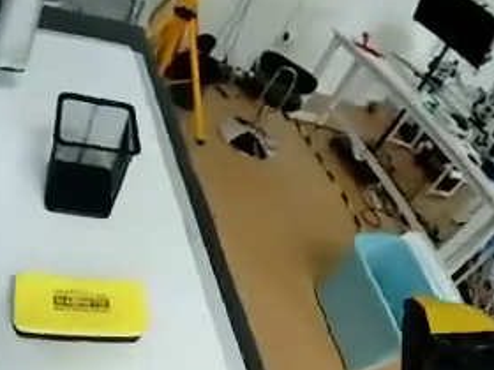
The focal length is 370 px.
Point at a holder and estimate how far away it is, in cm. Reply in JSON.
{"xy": [90, 155], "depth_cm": 31.5}
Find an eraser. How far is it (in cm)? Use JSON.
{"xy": [80, 305], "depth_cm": 26.3}
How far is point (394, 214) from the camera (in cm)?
223.6
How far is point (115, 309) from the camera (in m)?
0.274
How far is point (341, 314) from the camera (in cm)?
127.4
